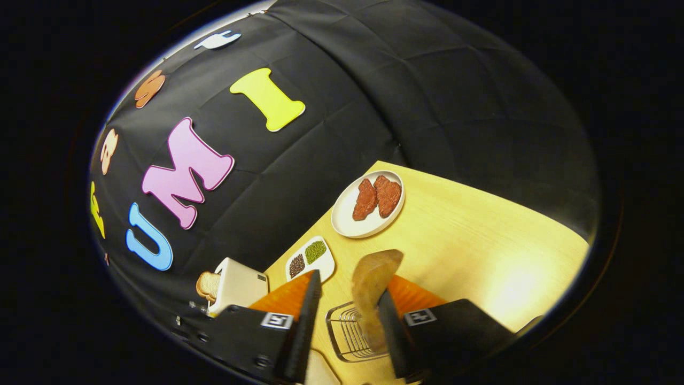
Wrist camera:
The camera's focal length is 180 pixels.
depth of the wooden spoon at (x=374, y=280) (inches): 4.2
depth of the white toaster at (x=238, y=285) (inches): 13.4
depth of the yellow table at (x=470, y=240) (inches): 8.1
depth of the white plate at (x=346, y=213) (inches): 17.8
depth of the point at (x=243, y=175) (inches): 20.1
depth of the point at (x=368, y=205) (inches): 15.9
